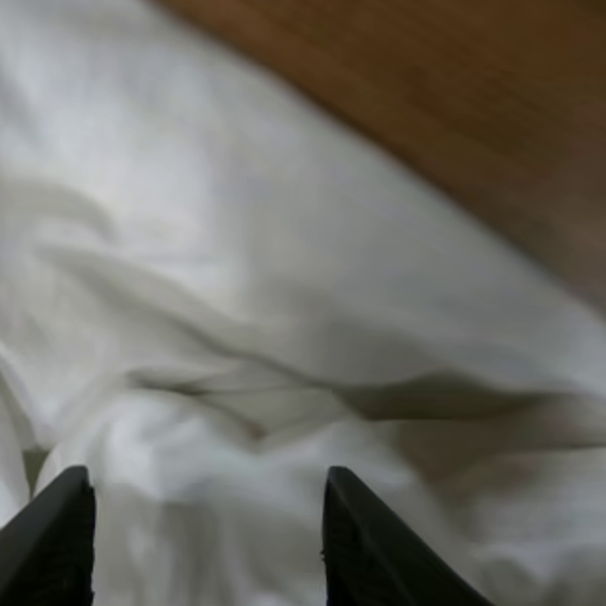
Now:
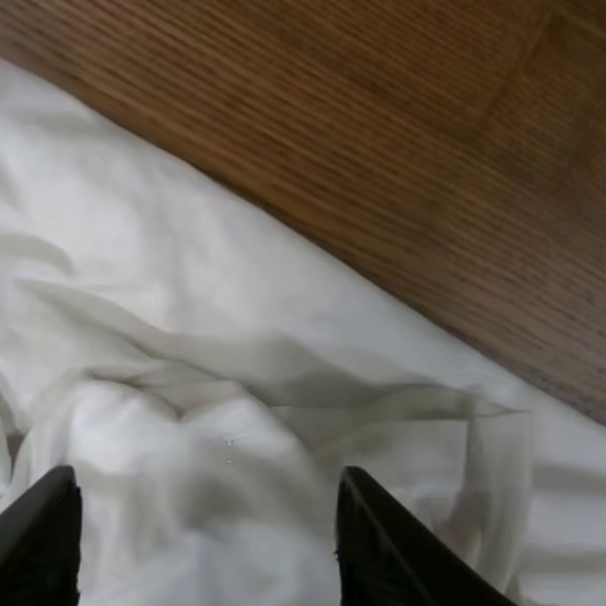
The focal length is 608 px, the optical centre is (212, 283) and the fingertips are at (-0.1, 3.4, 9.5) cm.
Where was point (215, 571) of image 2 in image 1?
out of view
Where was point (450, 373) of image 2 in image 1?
out of view
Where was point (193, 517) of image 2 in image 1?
[270, 573]
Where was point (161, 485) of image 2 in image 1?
[227, 525]
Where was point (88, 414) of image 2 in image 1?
[132, 432]
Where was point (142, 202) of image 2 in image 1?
[214, 138]
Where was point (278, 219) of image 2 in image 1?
[407, 167]
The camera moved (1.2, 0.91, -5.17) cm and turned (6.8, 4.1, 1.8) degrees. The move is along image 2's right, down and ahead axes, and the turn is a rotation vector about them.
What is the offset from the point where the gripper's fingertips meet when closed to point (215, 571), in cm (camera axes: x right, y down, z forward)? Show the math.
In image 1: out of view, so can't triangulate
Depth ≈ 18.8 cm
Right of the camera = (x − centre x) × depth ÷ focal length = (215 − 212) × 18.8 ÷ 608 = 0.1 cm
Down from the camera = (y − centre y) × depth ÷ focal length = (571 − 283) × 18.8 ÷ 608 = 8.9 cm
From the fingertips = (right, down, depth) − fingertips = (0.1, 8.9, 18.8) − (-0.1, 3.4, 9.5) = (0.2, 5.5, 9.3) cm
Is that point where the fingertips would close? no
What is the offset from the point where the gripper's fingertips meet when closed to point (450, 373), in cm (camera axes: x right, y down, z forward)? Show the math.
In image 1: out of view, so can't triangulate
Depth ≈ 20.6 cm
Right of the camera = (x − centre x) × depth ÷ focal length = (450 − 212) × 20.6 ÷ 608 = 8.1 cm
Down from the camera = (y − centre y) × depth ÷ focal length = (373 − 283) × 20.6 ÷ 608 = 3.0 cm
From the fingertips = (right, down, depth) − fingertips = (8.1, 3.0, 20.6) − (-0.1, 3.4, 9.5) = (8.2, -0.4, 11.1) cm
Is that point where the fingertips would close? no
